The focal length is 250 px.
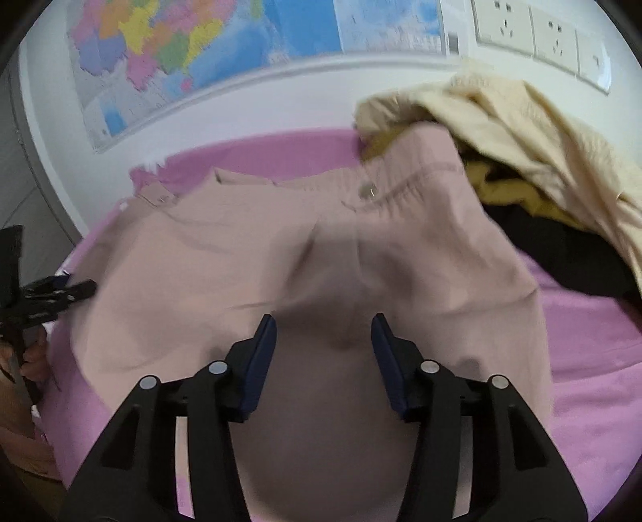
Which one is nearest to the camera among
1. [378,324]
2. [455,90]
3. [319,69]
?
[378,324]

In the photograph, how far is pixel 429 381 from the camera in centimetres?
6.9

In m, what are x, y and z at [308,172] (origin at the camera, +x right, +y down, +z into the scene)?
(-0.020, -0.152, 0.369)

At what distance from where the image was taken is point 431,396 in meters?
0.06

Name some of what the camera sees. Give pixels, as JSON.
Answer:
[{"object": "beige garment", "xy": [281, 257]}, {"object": "pink bedcover", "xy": [594, 360]}]

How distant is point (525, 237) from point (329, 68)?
1.018 feet

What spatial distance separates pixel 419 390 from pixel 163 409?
0.09 metres

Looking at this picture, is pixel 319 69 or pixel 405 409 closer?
pixel 405 409

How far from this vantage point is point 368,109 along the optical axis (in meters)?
0.20

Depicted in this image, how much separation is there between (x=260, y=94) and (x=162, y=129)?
0.27 meters

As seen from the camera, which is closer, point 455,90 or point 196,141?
point 455,90

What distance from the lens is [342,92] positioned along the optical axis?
27.9 cm

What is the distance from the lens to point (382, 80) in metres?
0.25

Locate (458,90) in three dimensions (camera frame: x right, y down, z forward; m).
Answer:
(0.114, -0.149, 0.142)

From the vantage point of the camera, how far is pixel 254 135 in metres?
0.36

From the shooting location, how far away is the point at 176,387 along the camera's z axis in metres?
0.07

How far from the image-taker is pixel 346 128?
0.32 m
